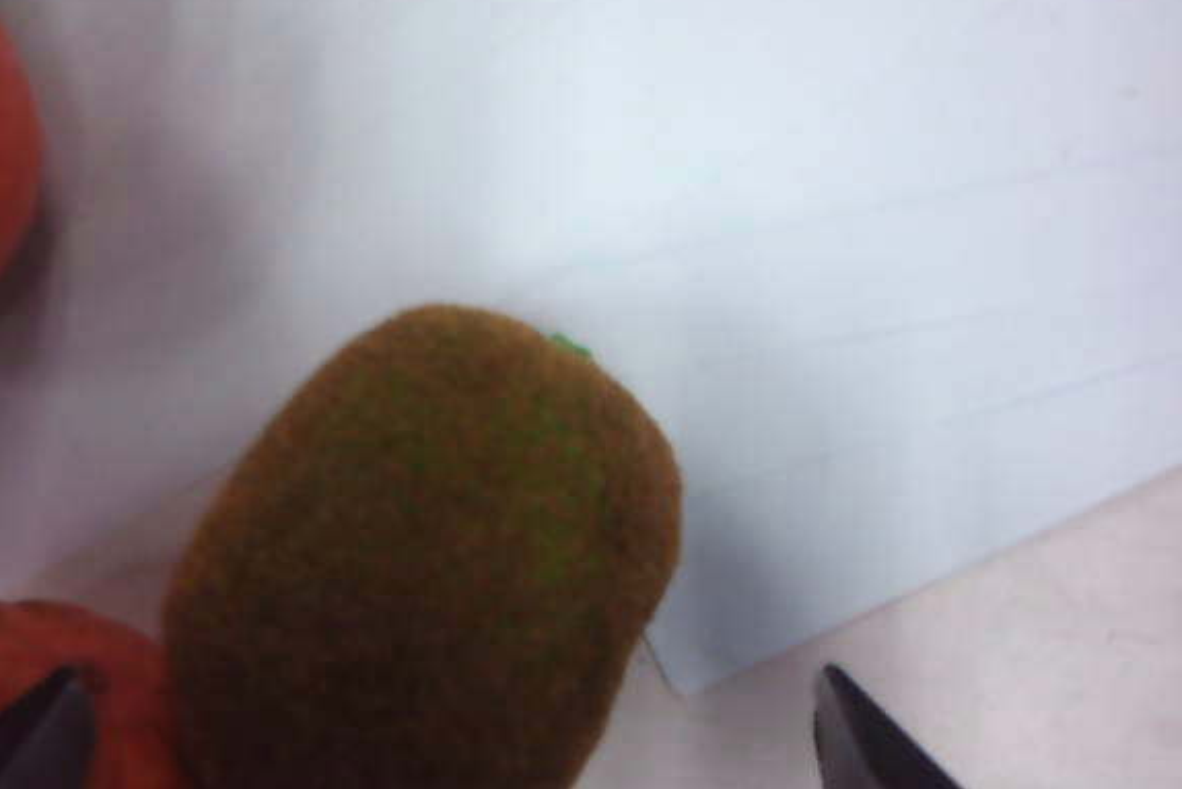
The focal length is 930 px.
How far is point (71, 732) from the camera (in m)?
0.09
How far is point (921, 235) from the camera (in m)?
0.15
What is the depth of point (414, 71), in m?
0.16
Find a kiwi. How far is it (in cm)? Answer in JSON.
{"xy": [421, 581], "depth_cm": 10.3}
